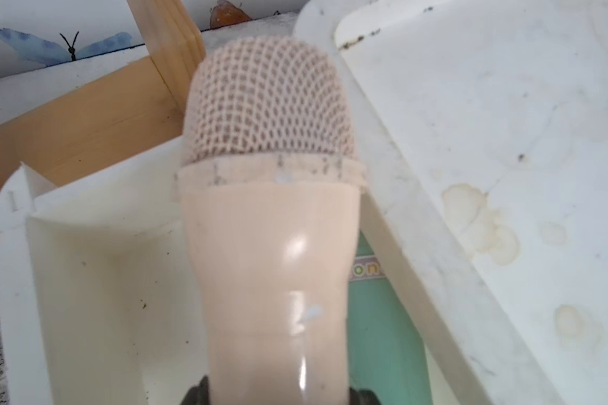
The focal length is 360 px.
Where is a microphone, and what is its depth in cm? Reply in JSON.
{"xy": [270, 175], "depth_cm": 7.0}
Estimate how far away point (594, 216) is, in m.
0.11
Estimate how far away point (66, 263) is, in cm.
14.6
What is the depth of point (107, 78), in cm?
32.5
